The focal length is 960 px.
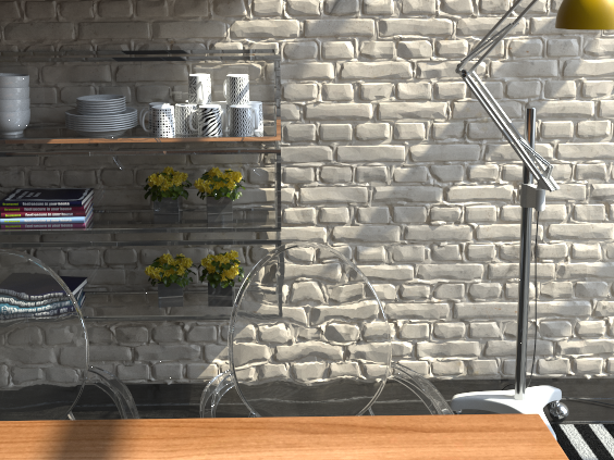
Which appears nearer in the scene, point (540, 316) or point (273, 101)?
point (273, 101)

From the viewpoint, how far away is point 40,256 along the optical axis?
3.60 metres

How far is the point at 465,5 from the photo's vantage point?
3.47 meters

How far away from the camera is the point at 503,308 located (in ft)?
12.4

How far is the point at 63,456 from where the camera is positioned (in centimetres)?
173

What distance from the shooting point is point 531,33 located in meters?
3.51

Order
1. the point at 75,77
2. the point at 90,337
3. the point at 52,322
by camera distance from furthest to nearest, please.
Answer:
1. the point at 90,337
2. the point at 75,77
3. the point at 52,322

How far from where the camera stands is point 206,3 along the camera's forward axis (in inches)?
134

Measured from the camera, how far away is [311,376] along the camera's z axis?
2.25 meters

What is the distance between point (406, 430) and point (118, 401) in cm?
65

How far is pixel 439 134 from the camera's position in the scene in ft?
11.8

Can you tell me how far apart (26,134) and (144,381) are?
1.09 metres

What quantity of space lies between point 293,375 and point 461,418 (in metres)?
0.48

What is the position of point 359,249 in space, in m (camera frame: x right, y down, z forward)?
(0.20, 0.07, 3.69)

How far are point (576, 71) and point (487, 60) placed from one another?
0.33 m

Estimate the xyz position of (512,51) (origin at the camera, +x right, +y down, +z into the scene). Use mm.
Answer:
(748, -653, 3523)

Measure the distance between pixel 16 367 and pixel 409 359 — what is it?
1964 mm

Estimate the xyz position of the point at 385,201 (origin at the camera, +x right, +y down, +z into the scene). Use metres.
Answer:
(0.30, -0.11, 3.65)

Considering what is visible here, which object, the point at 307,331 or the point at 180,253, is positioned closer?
the point at 307,331

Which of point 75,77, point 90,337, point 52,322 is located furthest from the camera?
point 90,337

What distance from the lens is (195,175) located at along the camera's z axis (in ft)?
11.6

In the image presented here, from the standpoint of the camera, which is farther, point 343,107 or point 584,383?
point 584,383

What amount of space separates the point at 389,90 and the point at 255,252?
2.58 feet
